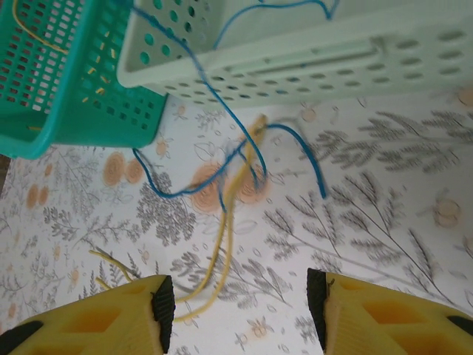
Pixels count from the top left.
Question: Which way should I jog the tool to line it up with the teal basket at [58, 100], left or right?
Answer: left

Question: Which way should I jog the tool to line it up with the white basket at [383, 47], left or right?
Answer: right

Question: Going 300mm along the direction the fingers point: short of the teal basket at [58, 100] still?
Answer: No

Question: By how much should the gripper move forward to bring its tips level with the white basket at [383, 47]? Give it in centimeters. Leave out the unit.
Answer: 6.3

